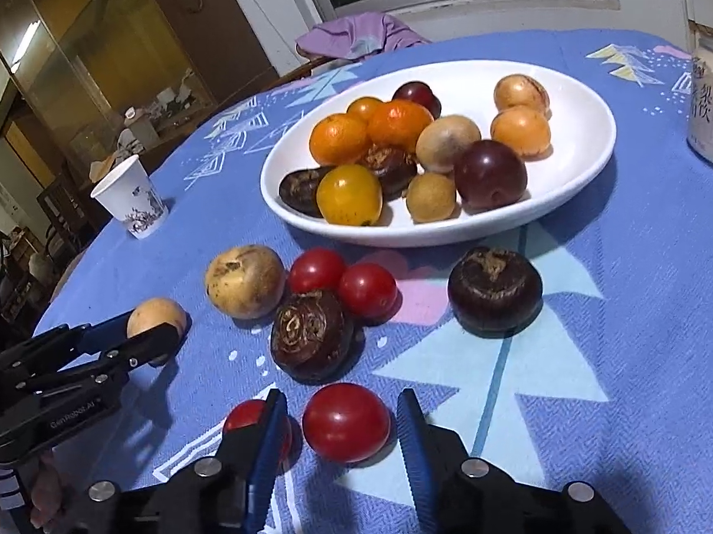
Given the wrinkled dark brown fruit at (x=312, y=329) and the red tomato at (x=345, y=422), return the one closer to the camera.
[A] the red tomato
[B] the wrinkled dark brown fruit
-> [A]
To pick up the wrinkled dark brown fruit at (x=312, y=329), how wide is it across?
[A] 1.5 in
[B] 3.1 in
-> [A]
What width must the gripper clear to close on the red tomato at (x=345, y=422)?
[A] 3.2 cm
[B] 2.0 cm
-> [A]
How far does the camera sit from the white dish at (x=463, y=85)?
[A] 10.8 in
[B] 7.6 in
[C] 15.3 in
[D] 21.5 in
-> [A]
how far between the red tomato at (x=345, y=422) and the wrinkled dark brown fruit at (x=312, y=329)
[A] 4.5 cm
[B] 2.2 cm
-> [A]
